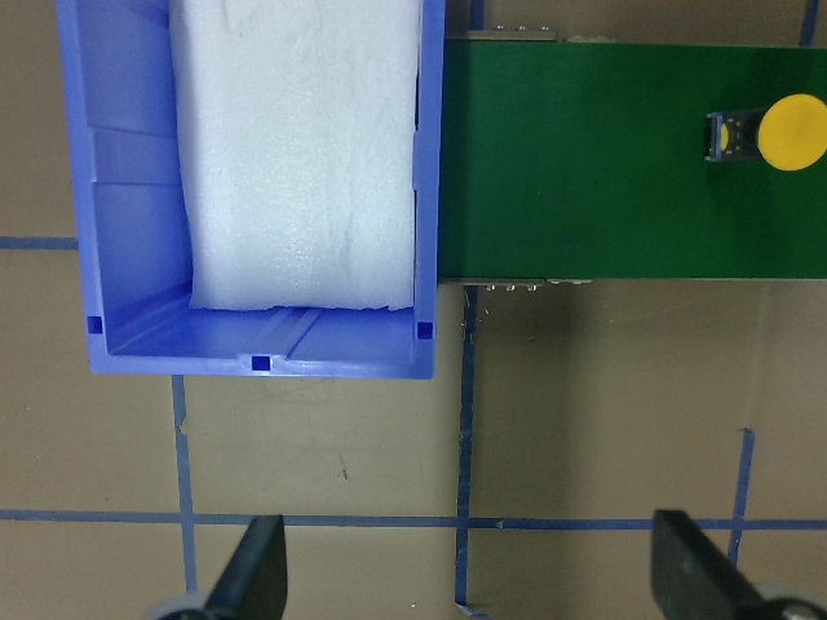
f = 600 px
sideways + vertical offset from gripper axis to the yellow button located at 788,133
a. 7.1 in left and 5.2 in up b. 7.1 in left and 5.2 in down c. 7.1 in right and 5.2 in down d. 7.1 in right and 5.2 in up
d

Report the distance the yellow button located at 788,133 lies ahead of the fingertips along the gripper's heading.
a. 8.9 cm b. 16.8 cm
b

